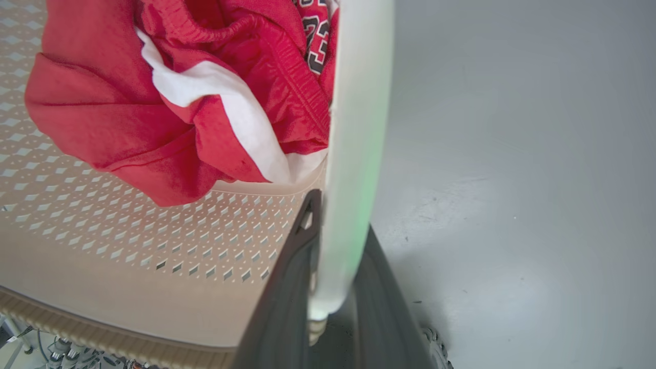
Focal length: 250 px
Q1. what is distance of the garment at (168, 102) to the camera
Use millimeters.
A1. About 177 millimeters from the camera.

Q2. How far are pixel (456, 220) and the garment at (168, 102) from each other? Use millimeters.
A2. Just about 266 millimeters.

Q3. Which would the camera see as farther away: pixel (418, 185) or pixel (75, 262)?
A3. Pixel (418, 185) is the more distant one.

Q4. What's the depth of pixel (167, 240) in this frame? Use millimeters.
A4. Pixel (167, 240) sits about 185 millimeters away.

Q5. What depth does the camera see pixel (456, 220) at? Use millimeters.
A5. Pixel (456, 220) sits about 247 millimeters away.

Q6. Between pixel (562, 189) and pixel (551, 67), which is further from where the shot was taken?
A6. Pixel (562, 189) is farther.

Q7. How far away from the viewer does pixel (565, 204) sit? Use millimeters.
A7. Somewhere near 216 millimeters.

